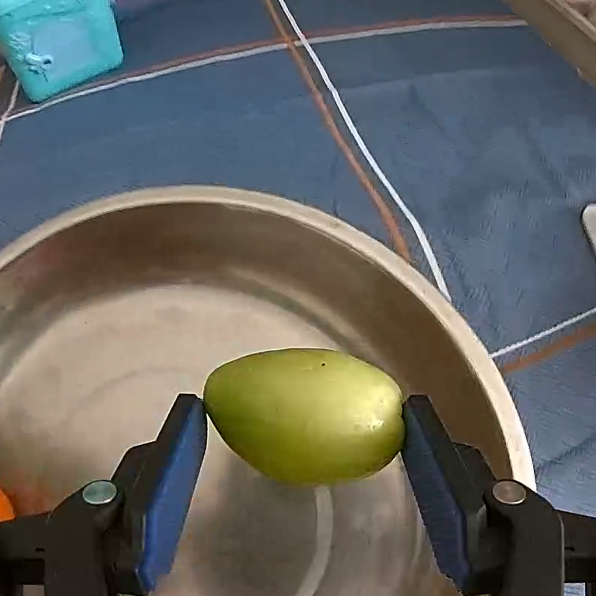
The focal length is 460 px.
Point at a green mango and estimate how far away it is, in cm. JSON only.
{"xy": [310, 416], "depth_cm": 10.5}
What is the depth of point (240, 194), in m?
0.17
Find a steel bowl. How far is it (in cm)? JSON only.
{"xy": [61, 355], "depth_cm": 16.7}
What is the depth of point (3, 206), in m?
0.20
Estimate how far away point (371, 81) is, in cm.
23.9
